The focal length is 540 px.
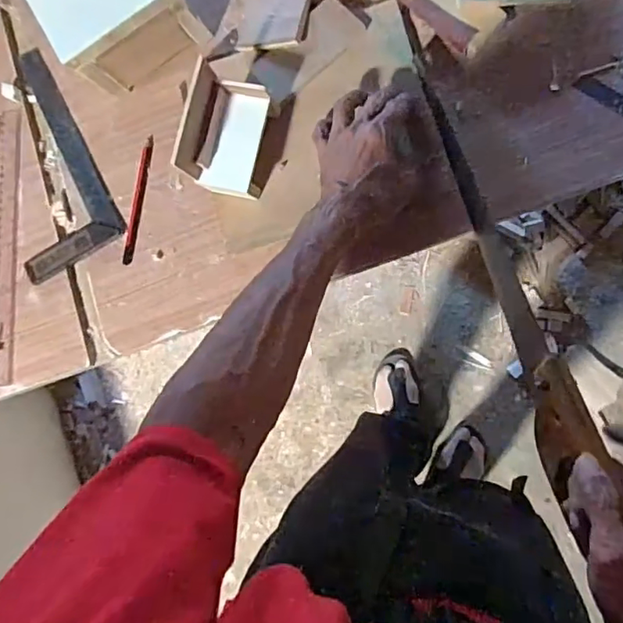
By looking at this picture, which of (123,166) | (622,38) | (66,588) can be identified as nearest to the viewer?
(66,588)

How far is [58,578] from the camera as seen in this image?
0.246 m

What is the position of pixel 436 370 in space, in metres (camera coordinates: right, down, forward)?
(0.295, 0.133, 1.258)

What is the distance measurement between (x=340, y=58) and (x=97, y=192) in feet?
0.978

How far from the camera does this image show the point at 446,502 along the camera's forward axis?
1.178 metres

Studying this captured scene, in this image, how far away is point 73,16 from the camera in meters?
0.514

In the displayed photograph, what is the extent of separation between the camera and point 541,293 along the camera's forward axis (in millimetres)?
1213

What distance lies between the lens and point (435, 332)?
4.153 feet

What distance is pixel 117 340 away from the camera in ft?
1.957

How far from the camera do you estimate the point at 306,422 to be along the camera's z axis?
133.8 cm

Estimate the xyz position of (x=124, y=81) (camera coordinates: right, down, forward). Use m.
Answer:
(-0.199, -0.249, 0.582)

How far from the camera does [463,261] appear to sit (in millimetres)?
1256

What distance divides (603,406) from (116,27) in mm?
1178

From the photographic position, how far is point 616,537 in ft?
1.138

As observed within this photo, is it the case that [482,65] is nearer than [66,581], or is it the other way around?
[66,581]

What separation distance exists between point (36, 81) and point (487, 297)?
990 mm

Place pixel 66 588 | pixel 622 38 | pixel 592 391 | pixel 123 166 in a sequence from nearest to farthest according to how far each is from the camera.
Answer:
1. pixel 66 588
2. pixel 622 38
3. pixel 123 166
4. pixel 592 391

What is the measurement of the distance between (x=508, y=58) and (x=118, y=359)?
0.506m

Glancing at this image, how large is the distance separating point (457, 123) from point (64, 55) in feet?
1.279

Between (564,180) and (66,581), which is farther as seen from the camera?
(564,180)

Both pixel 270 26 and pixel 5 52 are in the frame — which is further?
pixel 5 52

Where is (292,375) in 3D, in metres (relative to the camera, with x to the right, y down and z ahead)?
(-0.012, 0.044, 0.392)

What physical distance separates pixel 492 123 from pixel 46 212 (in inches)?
19.28
